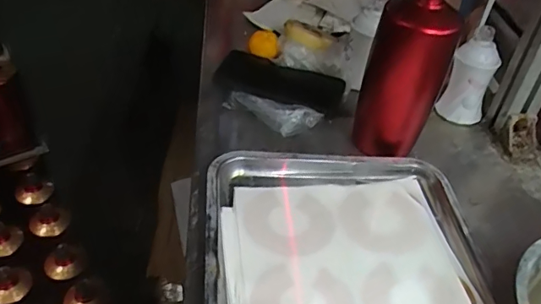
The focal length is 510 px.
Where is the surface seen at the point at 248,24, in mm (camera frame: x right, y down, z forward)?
(-38, -221, 881)

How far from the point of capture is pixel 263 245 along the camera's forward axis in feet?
1.481

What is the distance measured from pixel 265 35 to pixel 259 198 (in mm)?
286

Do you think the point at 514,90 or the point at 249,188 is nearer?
the point at 249,188

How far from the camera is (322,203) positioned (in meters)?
0.502

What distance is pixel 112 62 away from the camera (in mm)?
1130

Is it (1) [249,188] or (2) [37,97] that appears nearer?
(1) [249,188]

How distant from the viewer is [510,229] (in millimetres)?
519

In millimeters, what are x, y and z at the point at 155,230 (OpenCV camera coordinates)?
(-236, 162, 1041)

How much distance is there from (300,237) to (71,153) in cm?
86.9

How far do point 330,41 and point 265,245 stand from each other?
0.351 m

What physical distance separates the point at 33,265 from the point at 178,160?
16.58 inches

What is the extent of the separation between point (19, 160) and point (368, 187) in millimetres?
836

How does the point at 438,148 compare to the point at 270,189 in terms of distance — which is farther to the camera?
the point at 438,148

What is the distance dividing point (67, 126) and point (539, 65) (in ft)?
3.099

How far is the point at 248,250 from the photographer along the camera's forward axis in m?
0.446

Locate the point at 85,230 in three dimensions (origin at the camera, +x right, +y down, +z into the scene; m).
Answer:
(-0.366, 0.157, 1.012)

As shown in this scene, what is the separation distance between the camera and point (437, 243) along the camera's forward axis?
47.2 centimetres

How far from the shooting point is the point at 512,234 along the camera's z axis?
0.513 m

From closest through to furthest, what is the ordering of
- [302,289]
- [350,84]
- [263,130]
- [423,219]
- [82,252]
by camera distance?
[302,289] < [423,219] < [263,130] < [350,84] < [82,252]

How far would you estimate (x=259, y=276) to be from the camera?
16.81 inches

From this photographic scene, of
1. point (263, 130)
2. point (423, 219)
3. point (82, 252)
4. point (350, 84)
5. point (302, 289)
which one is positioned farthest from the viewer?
point (82, 252)

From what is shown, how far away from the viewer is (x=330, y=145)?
596 millimetres
